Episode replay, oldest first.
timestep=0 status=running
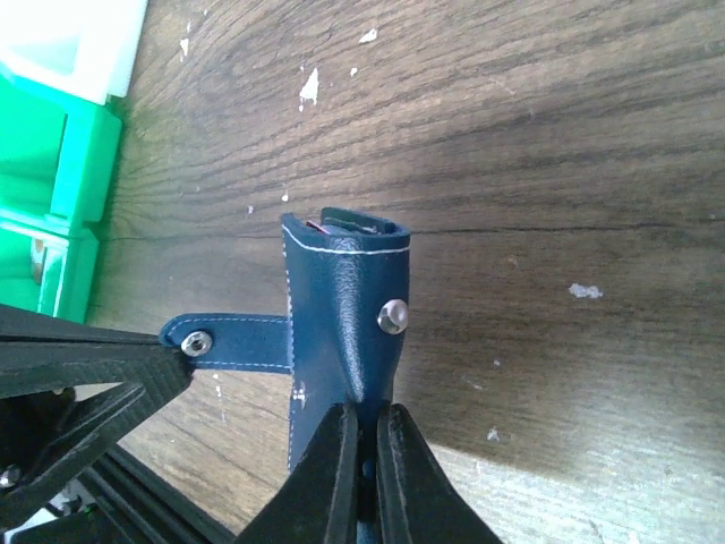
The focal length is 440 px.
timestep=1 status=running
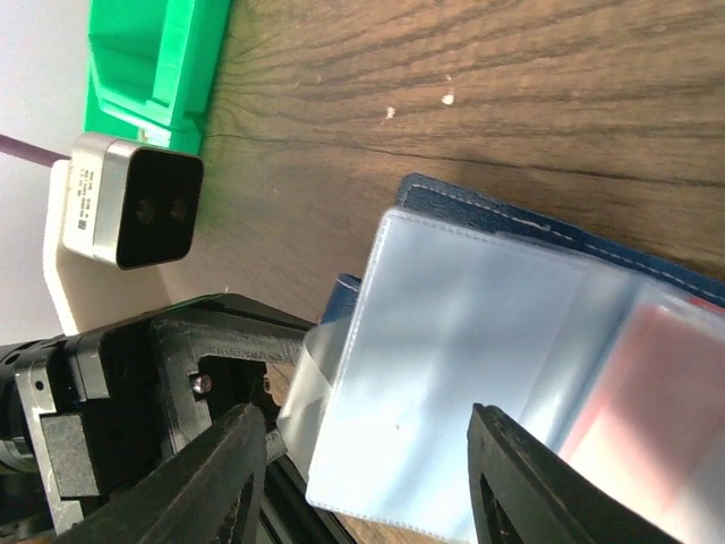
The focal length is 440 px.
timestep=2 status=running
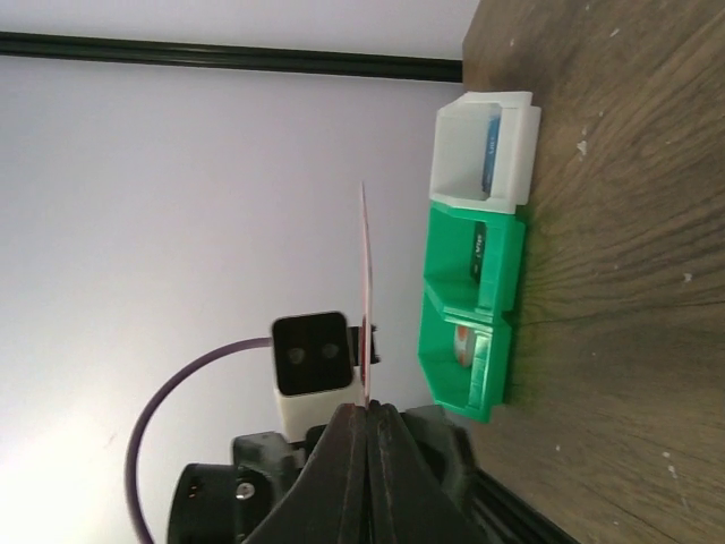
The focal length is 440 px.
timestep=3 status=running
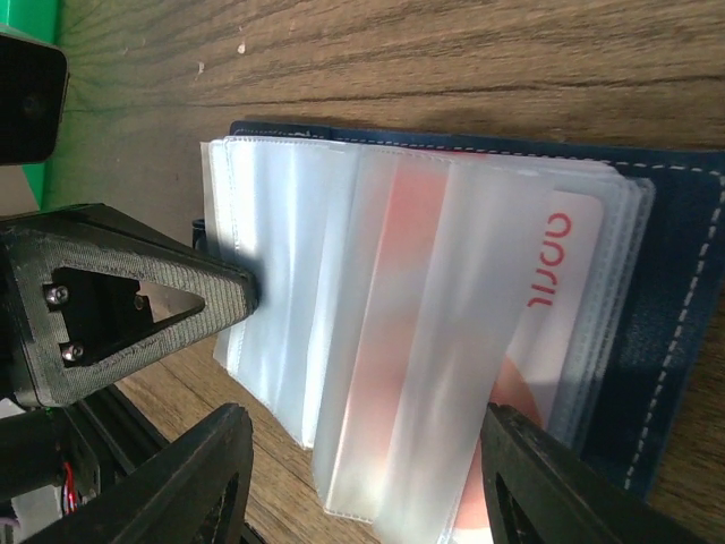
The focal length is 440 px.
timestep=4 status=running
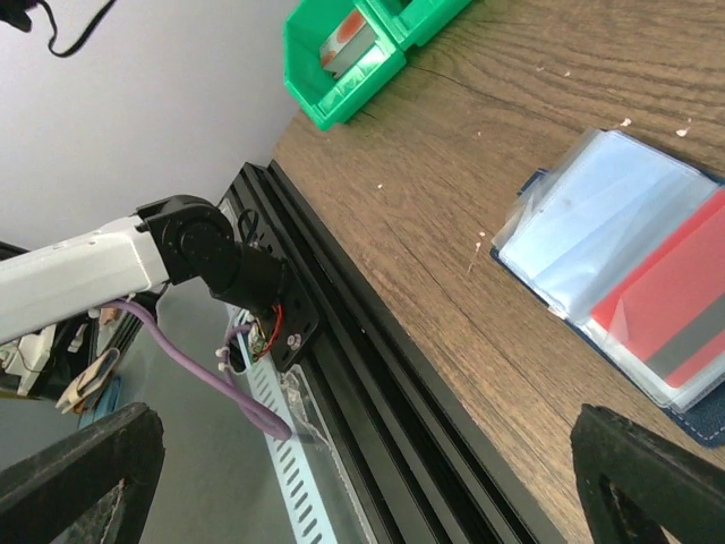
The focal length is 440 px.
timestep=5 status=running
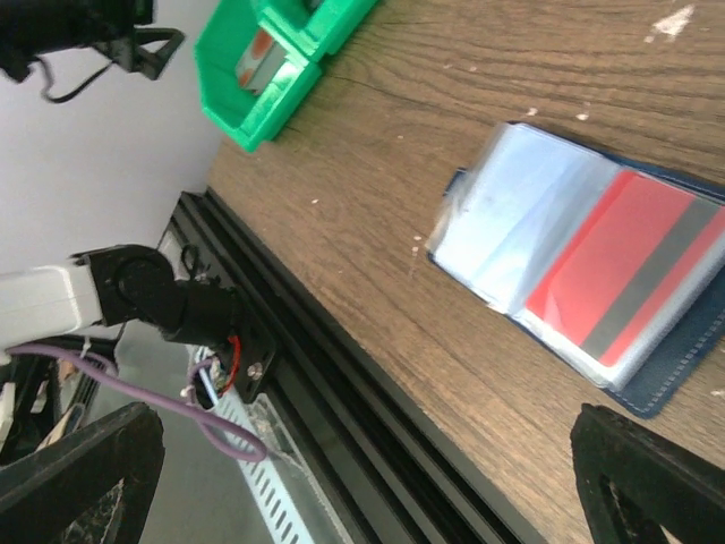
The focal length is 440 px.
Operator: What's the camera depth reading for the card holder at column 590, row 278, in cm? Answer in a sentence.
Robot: The z-distance from the camera to the card holder at column 590, row 278 is 21.7 centimetres.
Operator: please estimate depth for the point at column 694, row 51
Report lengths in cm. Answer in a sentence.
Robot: The depth at the point at column 694, row 51 is 21.7 centimetres.
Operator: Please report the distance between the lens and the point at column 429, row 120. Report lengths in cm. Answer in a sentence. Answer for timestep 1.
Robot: Seen from the camera, the point at column 429, row 120 lies at a depth of 16.9 centimetres.
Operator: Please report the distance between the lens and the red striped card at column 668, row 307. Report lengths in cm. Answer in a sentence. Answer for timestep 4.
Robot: Judging by eye, the red striped card at column 668, row 307 is 20.6 centimetres from the camera.
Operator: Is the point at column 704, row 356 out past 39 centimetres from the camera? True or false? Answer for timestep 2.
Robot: False
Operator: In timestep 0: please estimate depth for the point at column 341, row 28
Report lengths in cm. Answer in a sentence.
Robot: The point at column 341, row 28 lies at roughly 21.6 centimetres from the camera.
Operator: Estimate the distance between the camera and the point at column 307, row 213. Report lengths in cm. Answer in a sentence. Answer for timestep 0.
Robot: Relative to the camera, the point at column 307, row 213 sits at a depth of 22.8 centimetres.
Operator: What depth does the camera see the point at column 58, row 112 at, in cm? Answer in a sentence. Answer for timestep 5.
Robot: The z-distance from the camera to the point at column 58, row 112 is 55.8 centimetres.
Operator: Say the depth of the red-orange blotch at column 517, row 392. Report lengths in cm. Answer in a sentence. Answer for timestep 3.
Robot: Judging by eye, the red-orange blotch at column 517, row 392 is 9.3 centimetres from the camera.
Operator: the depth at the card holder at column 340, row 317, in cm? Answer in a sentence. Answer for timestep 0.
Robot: In camera coordinates, the card holder at column 340, row 317 has a depth of 8.3 centimetres.
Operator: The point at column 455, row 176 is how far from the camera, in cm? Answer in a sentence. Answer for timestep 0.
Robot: The point at column 455, row 176 appears at a camera distance of 17.0 centimetres.
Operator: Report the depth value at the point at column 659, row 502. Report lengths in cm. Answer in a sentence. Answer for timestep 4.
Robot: Relative to the camera, the point at column 659, row 502 sits at a depth of 6.7 centimetres.
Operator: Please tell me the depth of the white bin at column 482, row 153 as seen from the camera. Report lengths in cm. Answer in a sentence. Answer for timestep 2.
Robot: The estimated depth of the white bin at column 482, row 153 from the camera is 60.6 centimetres.
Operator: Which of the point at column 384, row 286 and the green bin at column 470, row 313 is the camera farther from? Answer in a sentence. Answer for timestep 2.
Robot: For the point at column 384, row 286 versus the green bin at column 470, row 313, the deeper object is the point at column 384, row 286.
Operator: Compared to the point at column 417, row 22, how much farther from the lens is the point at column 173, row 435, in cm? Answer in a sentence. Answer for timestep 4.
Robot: The extra depth of the point at column 173, row 435 over the point at column 417, row 22 is 13.1 centimetres.
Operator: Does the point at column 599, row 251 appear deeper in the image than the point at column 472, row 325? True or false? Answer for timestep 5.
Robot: False
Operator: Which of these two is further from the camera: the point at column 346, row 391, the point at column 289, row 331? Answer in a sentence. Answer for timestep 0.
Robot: Out of the point at column 346, row 391 and the point at column 289, row 331, the one further from the camera is the point at column 289, row 331.
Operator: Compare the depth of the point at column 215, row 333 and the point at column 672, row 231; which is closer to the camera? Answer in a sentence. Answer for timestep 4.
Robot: Out of the point at column 215, row 333 and the point at column 672, row 231, closest to the camera is the point at column 672, row 231.
